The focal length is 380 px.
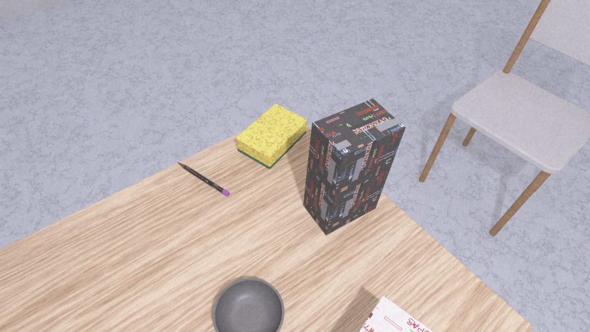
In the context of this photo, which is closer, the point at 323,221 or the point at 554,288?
the point at 323,221

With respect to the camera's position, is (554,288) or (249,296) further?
(554,288)

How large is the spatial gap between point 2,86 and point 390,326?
8.291 feet

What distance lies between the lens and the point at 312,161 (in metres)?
0.501

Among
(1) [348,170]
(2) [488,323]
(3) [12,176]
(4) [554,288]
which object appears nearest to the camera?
(1) [348,170]

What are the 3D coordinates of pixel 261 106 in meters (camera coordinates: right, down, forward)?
(-0.187, -0.335, 2.110)

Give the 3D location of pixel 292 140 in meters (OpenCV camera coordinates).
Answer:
(-0.005, -0.045, 0.661)

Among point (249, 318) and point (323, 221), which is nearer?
point (249, 318)

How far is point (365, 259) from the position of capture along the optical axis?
54.0 cm

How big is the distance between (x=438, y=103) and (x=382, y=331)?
2015mm

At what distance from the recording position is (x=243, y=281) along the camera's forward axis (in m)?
0.486

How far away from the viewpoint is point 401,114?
2.117 metres

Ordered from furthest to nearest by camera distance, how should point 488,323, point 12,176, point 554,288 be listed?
1. point 12,176
2. point 554,288
3. point 488,323

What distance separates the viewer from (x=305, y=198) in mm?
573

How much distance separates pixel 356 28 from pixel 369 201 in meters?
2.404

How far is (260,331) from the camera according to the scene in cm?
46.6

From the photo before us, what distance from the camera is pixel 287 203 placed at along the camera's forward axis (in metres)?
0.596

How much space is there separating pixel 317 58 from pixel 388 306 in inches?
85.96

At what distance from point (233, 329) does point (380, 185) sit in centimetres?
27.6

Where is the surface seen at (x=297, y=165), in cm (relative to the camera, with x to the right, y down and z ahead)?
(0.4, -0.1, 64.9)

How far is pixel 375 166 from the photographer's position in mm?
490

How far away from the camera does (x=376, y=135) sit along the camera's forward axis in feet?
1.474

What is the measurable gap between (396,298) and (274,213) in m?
0.213
